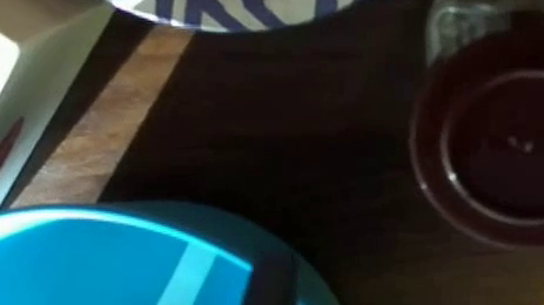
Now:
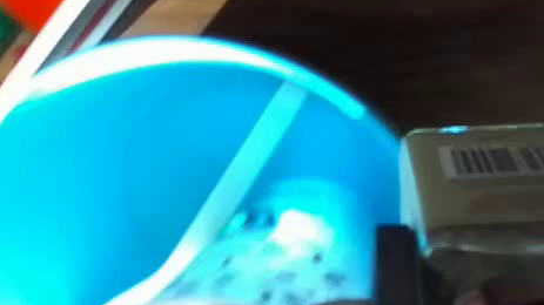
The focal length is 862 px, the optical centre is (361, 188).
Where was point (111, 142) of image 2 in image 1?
[31, 293]
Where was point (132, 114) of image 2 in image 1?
[48, 263]
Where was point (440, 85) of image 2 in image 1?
[374, 203]
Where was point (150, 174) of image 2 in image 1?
out of view
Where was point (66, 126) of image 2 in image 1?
out of view
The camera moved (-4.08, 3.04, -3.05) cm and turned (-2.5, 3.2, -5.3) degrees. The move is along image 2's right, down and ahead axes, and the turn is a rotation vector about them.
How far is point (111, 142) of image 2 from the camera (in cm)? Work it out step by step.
In image 1: (31, 293)
Lens distortion: small
Without the rotation = (31, 293) rotated by (2.5, -3.2, 5.3) degrees = (-31, 223)
Shift in x = -31 − 111 = -142 px
Pixels from centre = -31 − 361 = -392 px
Depth = (focal length × move right − pixels from centre × move ahead) / shift = (862 × (-4.08) − (-392) × (-3.05)) / (-142) = (-3516.96 − 1195.6) / (-142) = -4712.56 / (-142) = 33.2 cm
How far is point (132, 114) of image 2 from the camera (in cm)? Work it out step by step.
In image 1: (48, 263)
Lens distortion: small
Without the rotation = (48, 263) rotated by (2.5, -3.2, 5.3) degrees = (-11, 194)
Shift in x = -11 − 132 = -143 px
Pixels from centre = -11 − 361 = -372 px
Depth = (focal length × move right − pixels from centre × move ahead) / shift = (862 × (-4.08) − (-372) × (-3.05)) / (-143) = (-3516.96 − 1134.6) / (-143) = -4651.56 / (-143) = 32.5 cm
